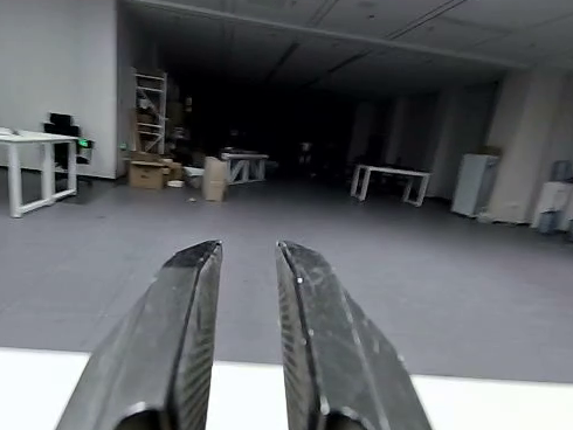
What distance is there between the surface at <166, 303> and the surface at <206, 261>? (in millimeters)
My estimate is 14mm.
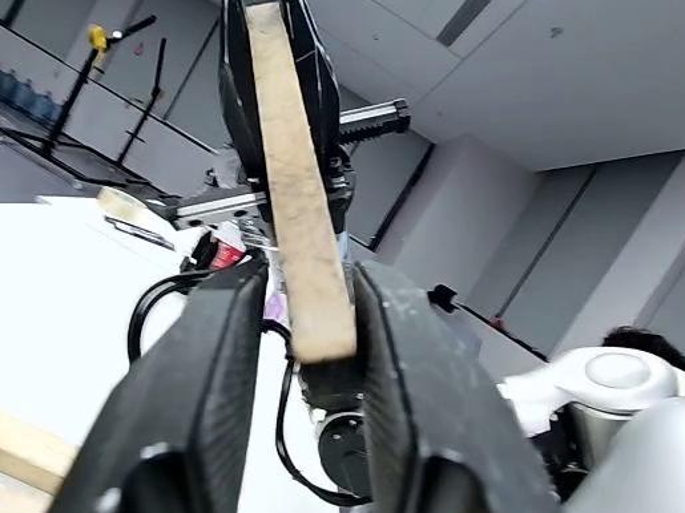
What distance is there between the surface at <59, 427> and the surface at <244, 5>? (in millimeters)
My estimate is 411mm.
